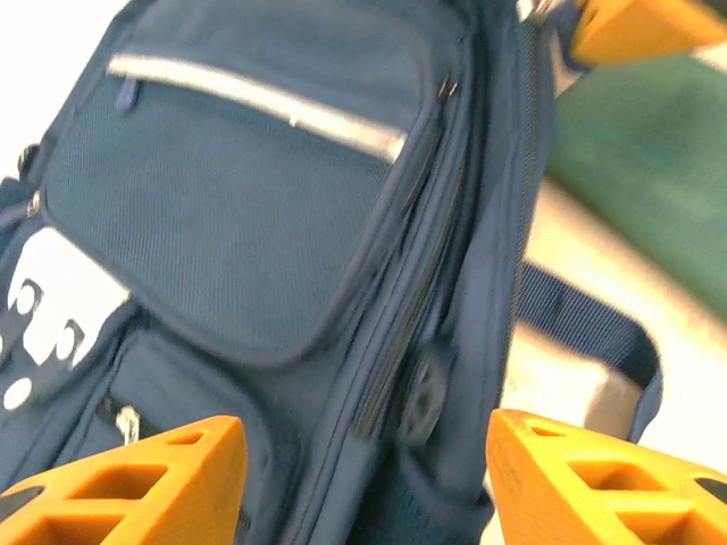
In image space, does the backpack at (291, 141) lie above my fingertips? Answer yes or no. Yes
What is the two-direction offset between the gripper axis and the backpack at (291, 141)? 1.4 inches to the left, then 1.5 inches up
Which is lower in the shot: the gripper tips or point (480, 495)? Point (480, 495)
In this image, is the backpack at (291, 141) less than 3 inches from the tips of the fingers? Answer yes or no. No
